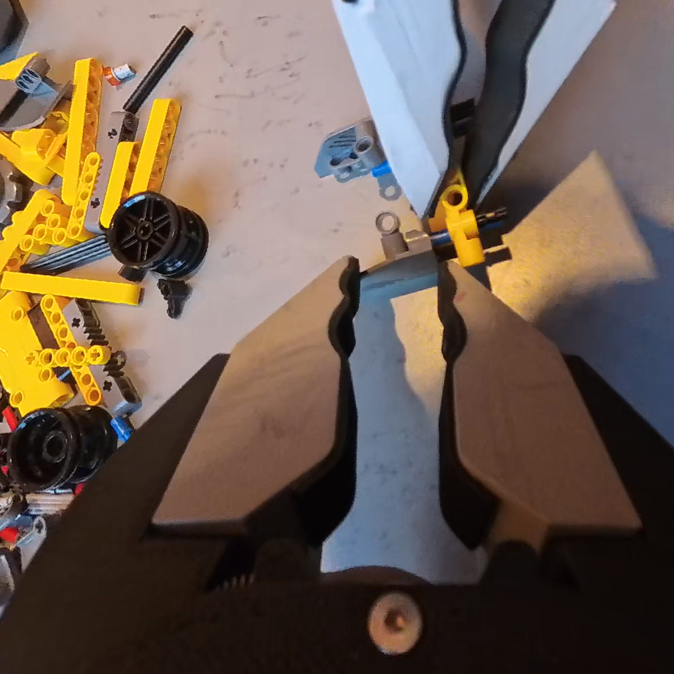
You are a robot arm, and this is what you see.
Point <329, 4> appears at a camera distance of 19 centimetres.
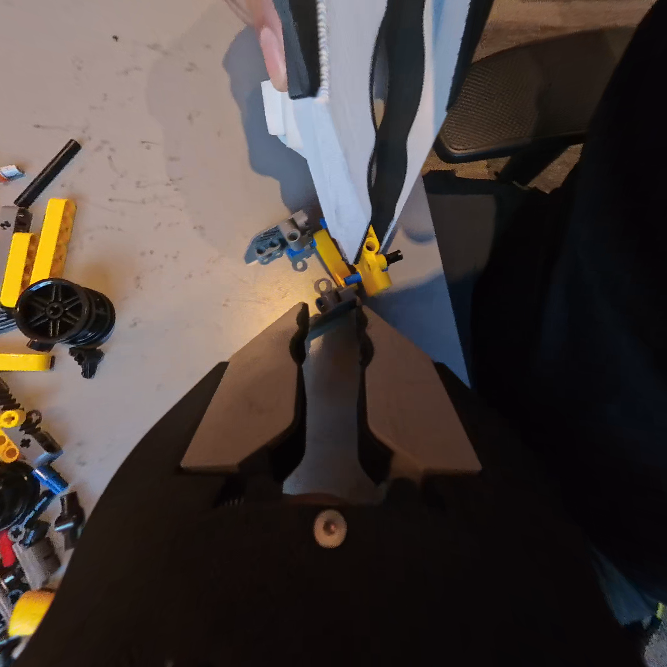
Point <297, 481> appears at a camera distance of 15 centimetres.
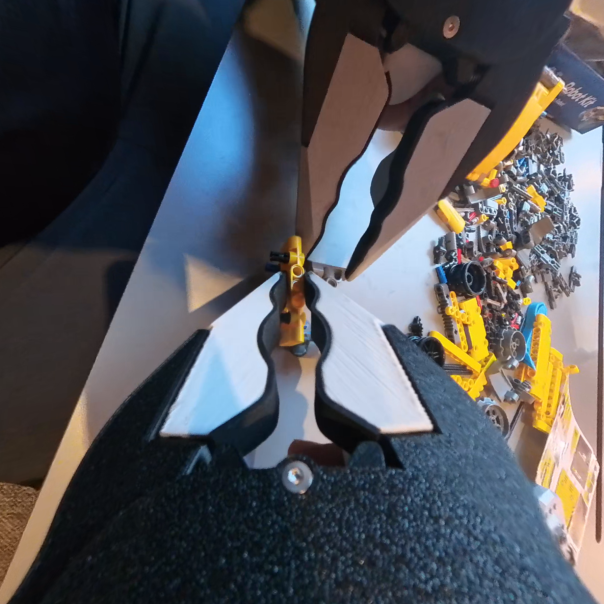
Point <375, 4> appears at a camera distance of 10 centimetres.
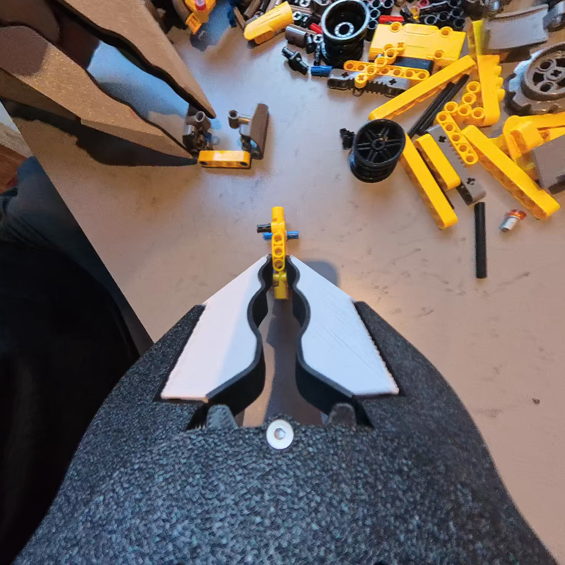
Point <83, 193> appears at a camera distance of 20 centimetres.
